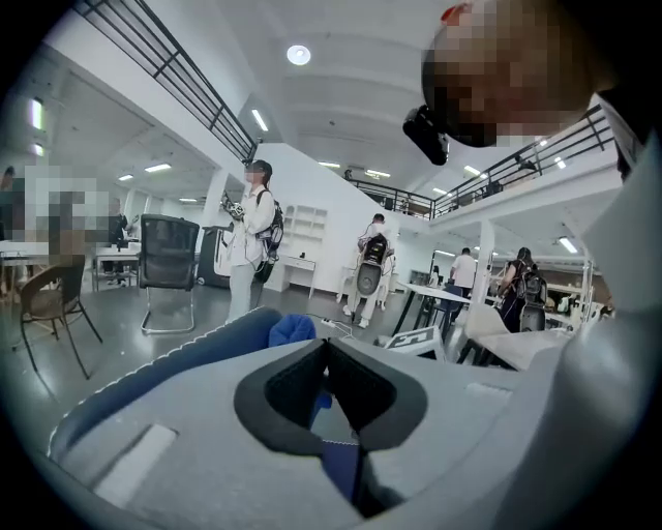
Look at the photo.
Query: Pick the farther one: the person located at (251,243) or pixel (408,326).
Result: Pixel (408,326)
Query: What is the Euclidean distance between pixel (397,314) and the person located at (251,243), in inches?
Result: Approximately 121.4 inches
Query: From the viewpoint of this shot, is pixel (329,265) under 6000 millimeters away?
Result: Yes
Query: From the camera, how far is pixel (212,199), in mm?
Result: Approximately 2712 millimeters
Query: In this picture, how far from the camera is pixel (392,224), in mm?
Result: Approximately 3628 millimeters
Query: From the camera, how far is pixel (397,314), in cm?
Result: Approximately 308.9 centimeters
